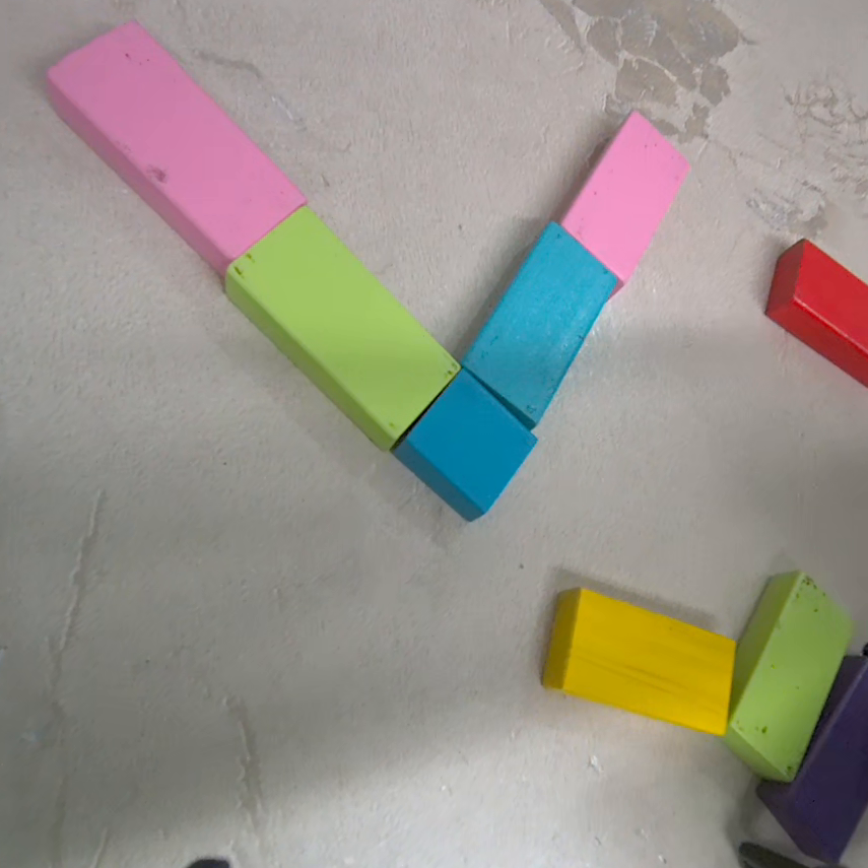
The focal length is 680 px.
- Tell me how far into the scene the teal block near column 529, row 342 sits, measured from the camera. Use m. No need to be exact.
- The depth is 0.21 meters.
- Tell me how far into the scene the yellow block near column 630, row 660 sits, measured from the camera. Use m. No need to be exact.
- The depth is 0.20 meters.
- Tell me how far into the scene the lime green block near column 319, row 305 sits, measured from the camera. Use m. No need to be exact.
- The depth is 0.18 meters.
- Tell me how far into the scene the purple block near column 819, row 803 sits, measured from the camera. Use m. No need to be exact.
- The depth is 0.22 meters.
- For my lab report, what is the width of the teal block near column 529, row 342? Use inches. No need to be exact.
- I'd say 1 inch.
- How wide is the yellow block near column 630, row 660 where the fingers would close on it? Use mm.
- About 29 millimeters, judging by the image.
